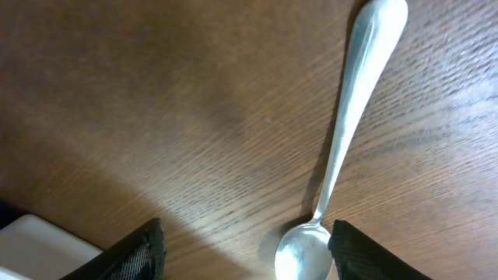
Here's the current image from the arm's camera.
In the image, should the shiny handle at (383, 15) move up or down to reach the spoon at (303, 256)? down
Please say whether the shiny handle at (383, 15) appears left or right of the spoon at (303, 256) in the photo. right
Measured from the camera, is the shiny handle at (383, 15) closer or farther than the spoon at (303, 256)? closer
